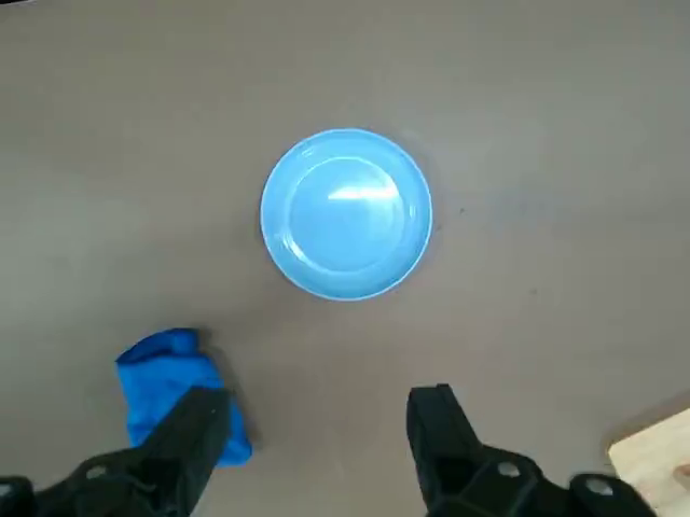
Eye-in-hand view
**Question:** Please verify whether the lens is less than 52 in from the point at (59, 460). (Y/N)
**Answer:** Y.

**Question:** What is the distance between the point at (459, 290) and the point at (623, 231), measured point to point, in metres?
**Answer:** 0.22 m.

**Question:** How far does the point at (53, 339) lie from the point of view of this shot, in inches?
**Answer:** 21 in.

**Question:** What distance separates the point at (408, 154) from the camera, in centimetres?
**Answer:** 47 cm.

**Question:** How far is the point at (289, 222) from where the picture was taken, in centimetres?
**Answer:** 50 cm.

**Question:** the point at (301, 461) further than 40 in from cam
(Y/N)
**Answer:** N.

